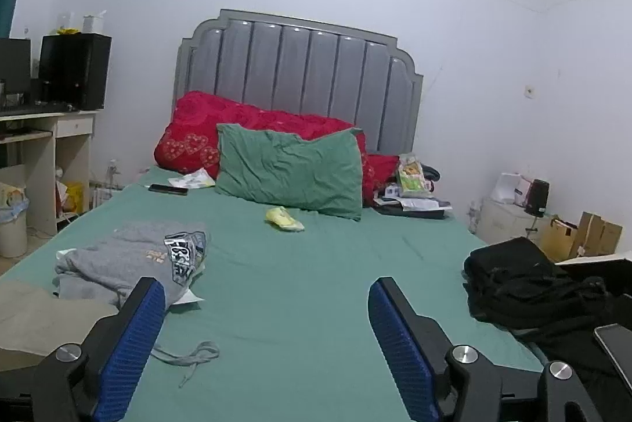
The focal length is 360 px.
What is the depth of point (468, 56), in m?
1.861
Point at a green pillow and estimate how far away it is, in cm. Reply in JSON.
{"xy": [269, 167], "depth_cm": 141.9}
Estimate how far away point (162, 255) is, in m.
0.669
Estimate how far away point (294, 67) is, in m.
1.874
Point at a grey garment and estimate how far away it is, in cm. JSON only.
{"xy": [166, 251], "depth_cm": 68.1}
